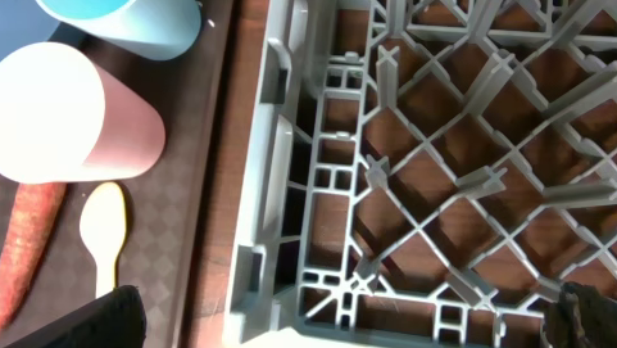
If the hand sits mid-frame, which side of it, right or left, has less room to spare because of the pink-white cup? Left.
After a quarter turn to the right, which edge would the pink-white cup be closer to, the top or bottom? Top.
